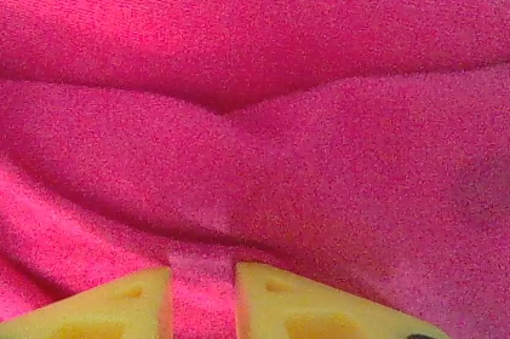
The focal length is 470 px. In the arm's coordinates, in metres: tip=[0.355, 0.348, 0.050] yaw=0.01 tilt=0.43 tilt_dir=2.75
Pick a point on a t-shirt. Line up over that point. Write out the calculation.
T-shirt: at (210, 144)
Spot straight below the gripper: (204, 287)
Gap right in the picture ≈ -0.002 m
Gap up in the picture ≈ 0.027 m
Picture right, in the arm's axes = (cos(yaw), sin(yaw)) = (cos(0.01), sin(0.01)) = (1.000, 0.010)
Picture up, in the arm's axes = (-sin(yaw), cos(yaw)) = (-0.010, 1.000)
Move = gap right × picture right + gap up × picture up = -0.002 × (1.000, 0.010) + 0.027 × (-0.010, 1.000) = (-0.002, 0.027) m
New position = tip + move = (0.355, 0.348) + (-0.002, 0.027) = (0.353, 0.375) m
Distance to move = √((-0.002)² + 0.027²) = 0.027 m
Lined up already (within 0.02 m)? 0.027 ≥ 0.02, so no
